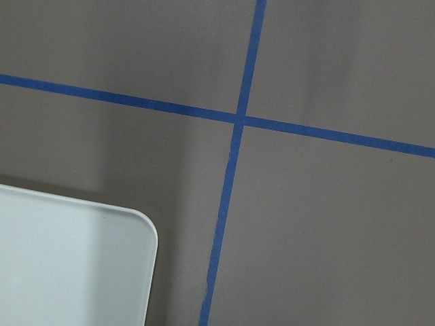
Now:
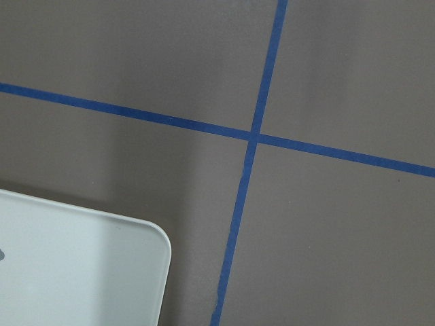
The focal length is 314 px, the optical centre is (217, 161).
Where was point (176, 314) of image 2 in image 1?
[165, 304]
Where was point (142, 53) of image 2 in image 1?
[122, 36]
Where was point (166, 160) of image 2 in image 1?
[150, 146]
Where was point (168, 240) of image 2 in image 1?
[154, 228]
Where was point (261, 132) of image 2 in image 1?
[247, 115]
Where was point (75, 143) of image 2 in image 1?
[57, 131]
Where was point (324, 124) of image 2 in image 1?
[312, 104]
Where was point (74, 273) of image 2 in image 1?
[60, 264]
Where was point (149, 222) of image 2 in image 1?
[134, 210]
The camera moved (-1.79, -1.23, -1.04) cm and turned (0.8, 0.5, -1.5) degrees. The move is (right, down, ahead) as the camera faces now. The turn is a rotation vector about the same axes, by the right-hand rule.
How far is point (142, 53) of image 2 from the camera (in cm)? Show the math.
Match in image 1: (122, 36)
Lens distortion: small
Corrected for the turn = (122, 36) rotated by (-0.8, -0.5, 1.5) degrees = (123, 38)
Parallax in x = 123 − 142 = -19 px
Pixels from centre = 123 − 217 = -94 px
Depth = (focal length × move right − pixels from centre × move ahead) ÷ parallax = (314 × (-1.79) − (-94) × (-1.04)) ÷ (-19) = (-562.06 − 97.76) ÷ (-19) = -659.82 ÷ (-19) = 34.7 cm
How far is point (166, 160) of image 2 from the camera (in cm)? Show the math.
Match in image 1: (150, 146)
Lens distortion: small
Corrected for the turn = (150, 146) rotated by (-0.8, -0.5, 1.5) degrees = (148, 149)
Parallax in x = 148 − 166 = -18 px
Pixels from centre = 148 − 217 = -69 px
Depth = (focal length × move right − pixels from centre × move ahead) ÷ parallax = (314 × (-1.79) − (-69) × (-1.04)) ÷ (-18) = (-562.06 − 71.76) ÷ (-18) = -633.82 ÷ (-18) = 35.2 cm
